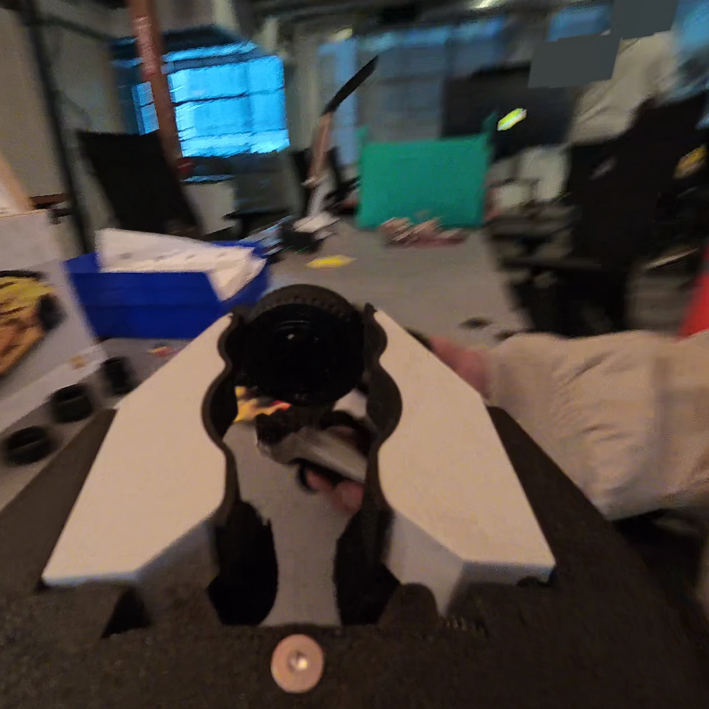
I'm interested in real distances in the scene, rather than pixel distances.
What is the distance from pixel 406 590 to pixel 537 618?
0.055ft

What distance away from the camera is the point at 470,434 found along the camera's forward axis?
9.0 centimetres

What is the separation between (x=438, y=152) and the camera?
1.371 metres

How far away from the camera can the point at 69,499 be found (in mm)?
68

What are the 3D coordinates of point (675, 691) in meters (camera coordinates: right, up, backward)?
(0.036, -0.039, -0.055)

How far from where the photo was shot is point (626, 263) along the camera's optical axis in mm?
1091

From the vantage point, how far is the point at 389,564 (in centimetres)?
7.8

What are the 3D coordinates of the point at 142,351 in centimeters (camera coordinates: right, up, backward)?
(-29.1, 0.2, -56.7)

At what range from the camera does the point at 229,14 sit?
15.822 ft

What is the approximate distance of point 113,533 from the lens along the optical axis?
0.208ft

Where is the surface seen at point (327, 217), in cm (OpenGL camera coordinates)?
(-11.3, 47.6, -155.2)

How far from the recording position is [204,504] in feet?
0.228

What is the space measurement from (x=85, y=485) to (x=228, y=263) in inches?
26.42

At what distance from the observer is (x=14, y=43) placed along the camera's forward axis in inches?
148.10
